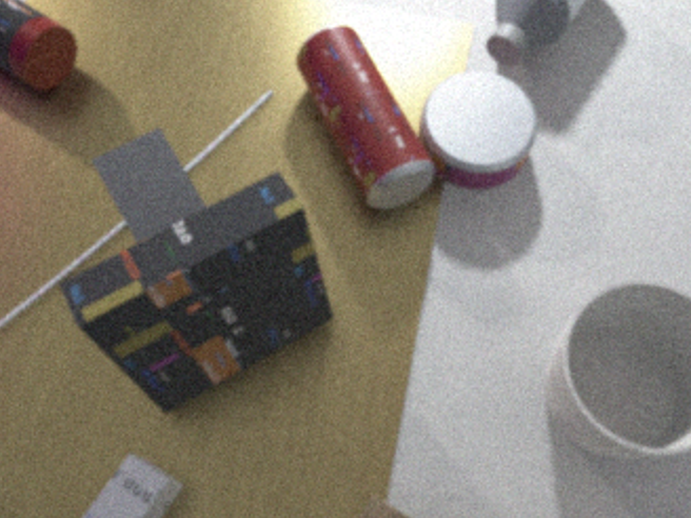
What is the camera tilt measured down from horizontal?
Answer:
approx. 67 degrees
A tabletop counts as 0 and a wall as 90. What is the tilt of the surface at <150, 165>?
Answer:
approx. 0 degrees
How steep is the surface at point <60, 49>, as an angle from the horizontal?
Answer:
approx. 90 degrees
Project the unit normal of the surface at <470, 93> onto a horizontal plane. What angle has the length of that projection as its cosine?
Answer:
approx. 90 degrees
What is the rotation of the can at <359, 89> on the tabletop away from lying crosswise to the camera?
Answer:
approx. 65 degrees
